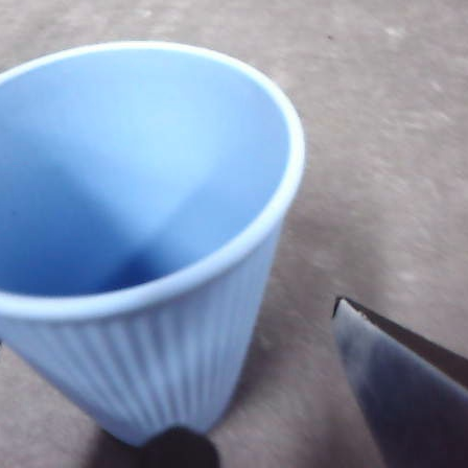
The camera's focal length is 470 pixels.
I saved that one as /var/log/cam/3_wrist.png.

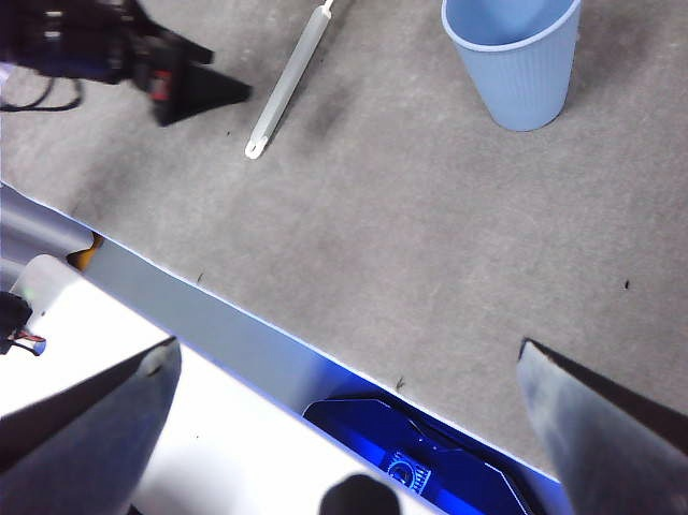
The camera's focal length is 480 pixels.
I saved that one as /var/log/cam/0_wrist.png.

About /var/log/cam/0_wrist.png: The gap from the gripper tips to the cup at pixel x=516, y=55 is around 224 millimetres.
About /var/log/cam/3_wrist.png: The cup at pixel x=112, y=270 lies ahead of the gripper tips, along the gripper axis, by 35 millimetres.
